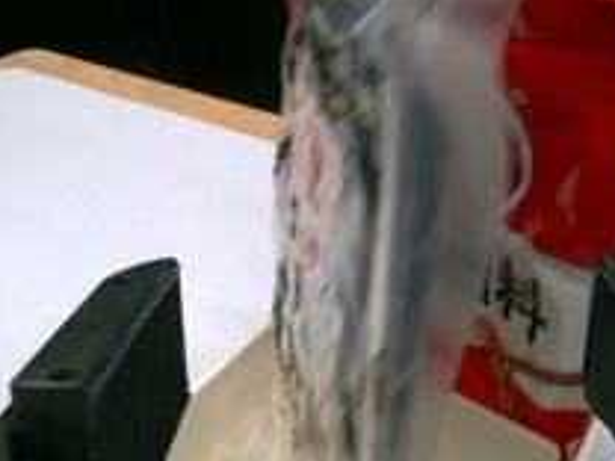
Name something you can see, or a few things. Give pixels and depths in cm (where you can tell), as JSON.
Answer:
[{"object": "red packet", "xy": [575, 122], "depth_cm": 16.6}, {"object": "clear bag", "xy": [371, 267]}]

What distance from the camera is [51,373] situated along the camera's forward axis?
6.8cm

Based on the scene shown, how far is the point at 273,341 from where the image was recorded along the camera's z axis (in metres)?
0.292

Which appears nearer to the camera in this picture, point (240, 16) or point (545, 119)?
point (545, 119)

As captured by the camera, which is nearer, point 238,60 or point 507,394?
point 507,394

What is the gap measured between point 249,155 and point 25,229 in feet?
0.582

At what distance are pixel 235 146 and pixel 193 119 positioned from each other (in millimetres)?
63

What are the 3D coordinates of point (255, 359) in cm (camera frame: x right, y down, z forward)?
(-2.3, 5.7, 28.5)

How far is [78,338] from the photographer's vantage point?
0.075 meters

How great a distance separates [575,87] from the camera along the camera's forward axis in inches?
6.35

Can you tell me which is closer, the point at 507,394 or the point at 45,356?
the point at 45,356

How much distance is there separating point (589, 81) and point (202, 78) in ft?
5.488

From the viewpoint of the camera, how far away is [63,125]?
0.575m

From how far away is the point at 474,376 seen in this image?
0.242 m

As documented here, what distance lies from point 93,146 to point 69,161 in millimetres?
28

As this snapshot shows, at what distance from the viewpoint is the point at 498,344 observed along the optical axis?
8.92 inches

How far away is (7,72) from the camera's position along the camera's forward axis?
675 millimetres

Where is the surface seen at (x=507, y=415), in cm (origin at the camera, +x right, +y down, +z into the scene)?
(7.4, 6.9, 23.4)
